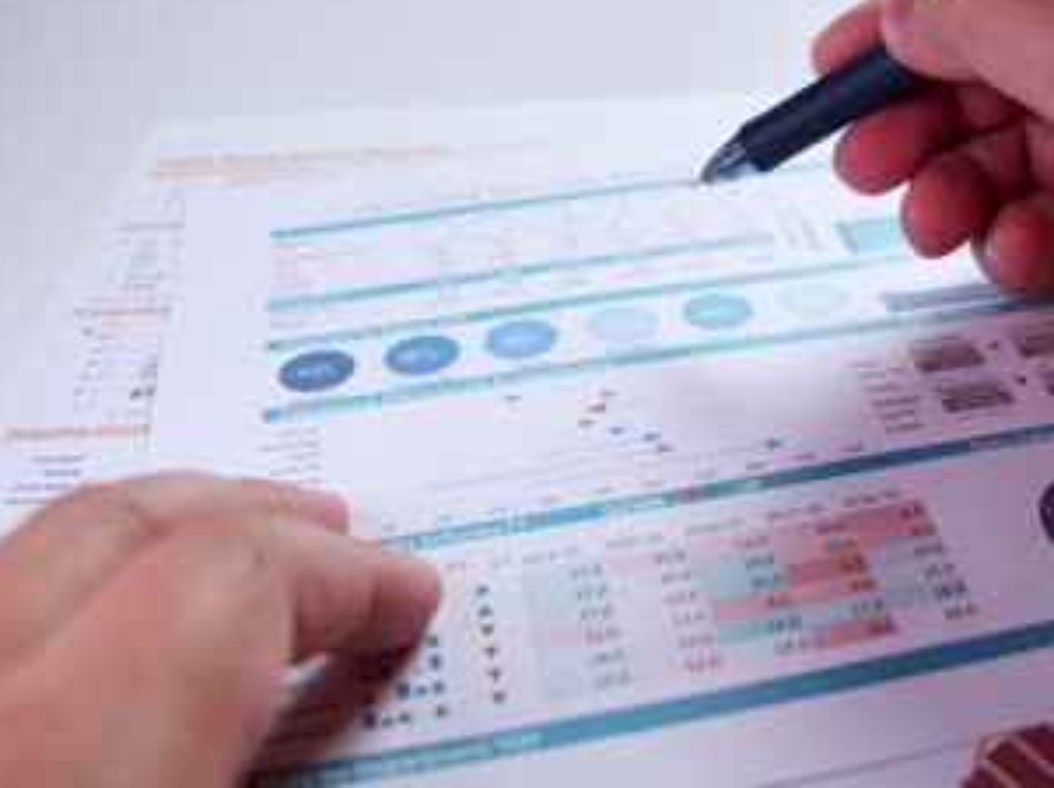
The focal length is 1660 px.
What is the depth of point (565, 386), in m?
0.270
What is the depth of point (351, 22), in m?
0.364
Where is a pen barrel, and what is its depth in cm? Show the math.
Location: (824, 106)
Edge pixels: (747, 152), (901, 64)
Apparent span = sqrt((901 - 747)^2 + (152 - 64)^2) = 177 px
Physical span ≈ 3.2 cm
Depth = focal length * physical span / apparent span = 1660 * 3.2 / 177 = 30.0 cm
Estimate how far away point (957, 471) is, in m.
0.255
